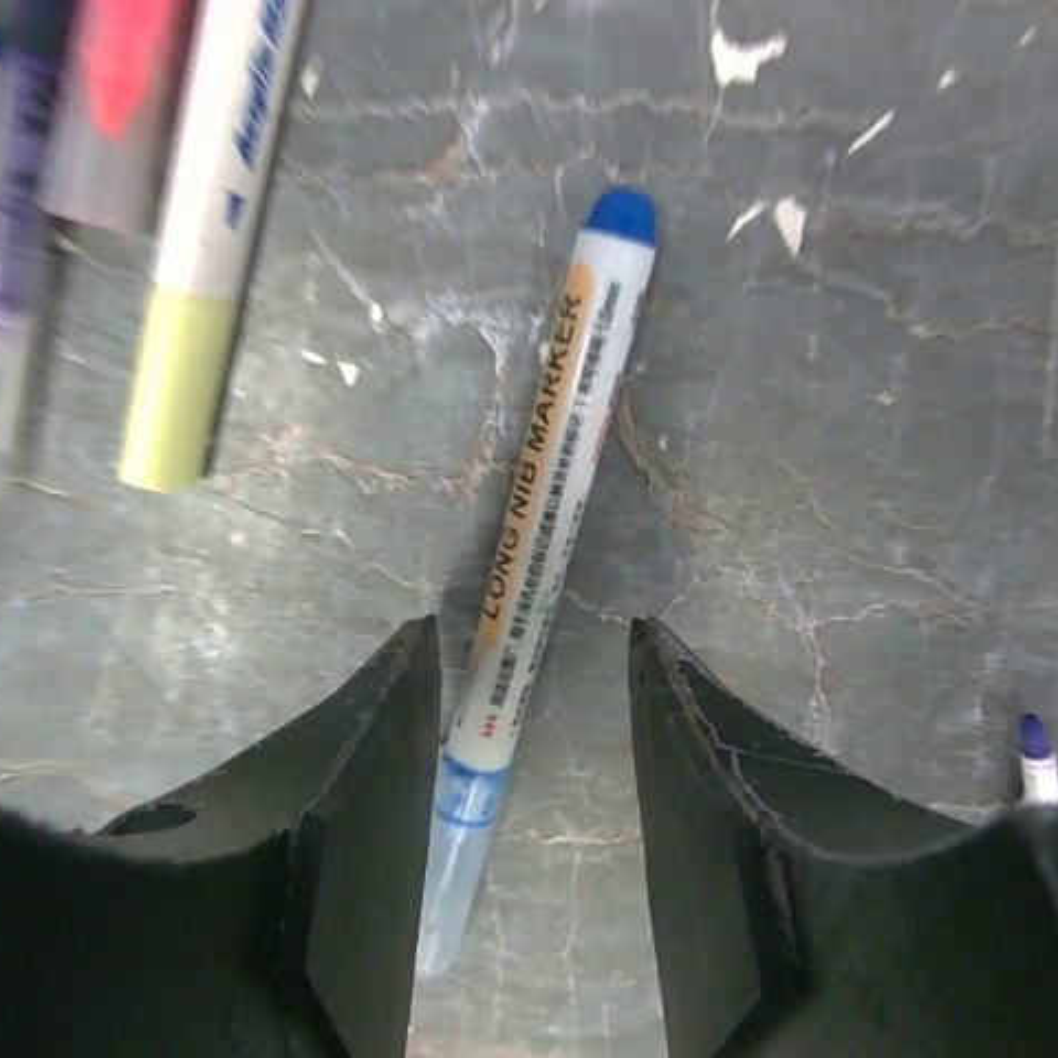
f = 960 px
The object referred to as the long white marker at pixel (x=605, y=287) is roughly 0.139 m long.
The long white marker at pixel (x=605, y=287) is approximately 0.012 m in width.
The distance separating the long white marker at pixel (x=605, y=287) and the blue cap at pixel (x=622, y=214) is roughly 0.011 m.
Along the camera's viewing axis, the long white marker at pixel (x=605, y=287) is 0.141 m out.
